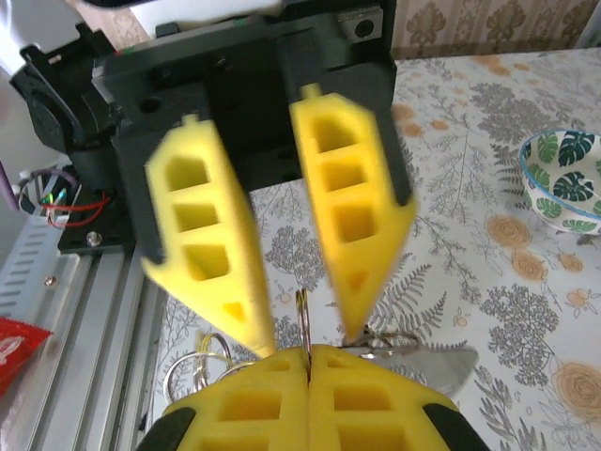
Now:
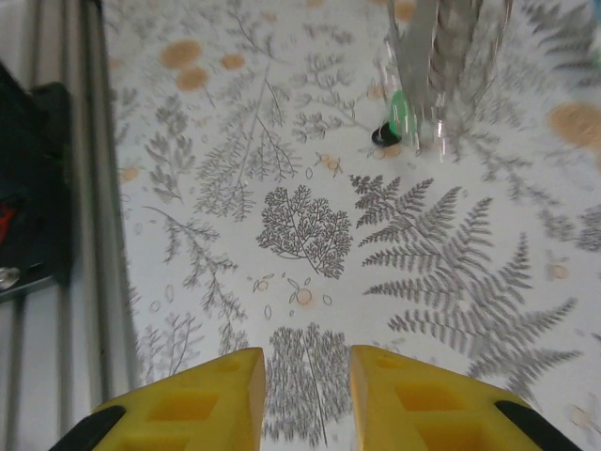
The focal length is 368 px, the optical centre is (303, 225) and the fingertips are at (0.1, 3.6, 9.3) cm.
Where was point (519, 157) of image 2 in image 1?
[458, 243]
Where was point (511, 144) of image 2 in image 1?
[455, 233]
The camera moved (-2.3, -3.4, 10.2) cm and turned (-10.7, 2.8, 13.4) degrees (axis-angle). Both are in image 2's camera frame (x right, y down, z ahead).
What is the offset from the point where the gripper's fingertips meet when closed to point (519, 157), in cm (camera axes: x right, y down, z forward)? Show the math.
In image 1: (458, 243)
Lens distortion: small
Without the rotation = (458, 243) rotated by (10.7, -2.8, -13.4) degrees = (432, 140)
Shift in x = 432 - 519 = -87 px
Pixels from centre = 432 - 303 = 129 px
Depth = (focal length × move right - pixels from centre × move ahead) / shift = (368 × (-2.3) - 129 × 10.2) / (-87) = (-846.4 - 1315.8) / (-87) = -2162.2 / (-87) = 24.9 cm
Right of the camera ≈ 14.8 cm
Down from the camera ≈ -4.6 cm
Offset = (right, down, depth) - fingertips = (14.8, -4.6, 24.9) - (0.1, 3.6, 9.3) = (14.7, -8.2, 15.6) cm
Between the fingers? no
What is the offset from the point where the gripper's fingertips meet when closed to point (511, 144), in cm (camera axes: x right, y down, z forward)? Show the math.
In image 1: (455, 233)
Lens distortion: small
Without the rotation = (455, 233) rotated by (10.7, -2.8, -13.4) degrees = (427, 131)
Shift in x = 427 - 511 = -84 px
Pixels from centre = 427 - 303 = 124 px
Depth = (focal length × move right - pixels from centre × move ahead) / shift = (368 × (-2.3) - 124 × 10.2) / (-84) = (-846.4 - 1264.8) / (-84) = -2111.2 / (-84) = 25.1 cm
Right of the camera ≈ 14.4 cm
Down from the camera ≈ -5.6 cm
Offset = (right, down, depth) - fingertips = (14.4, -5.6, 25.1) - (0.1, 3.6, 9.3) = (14.3, -9.2, 15.8) cm
Between the fingers? no
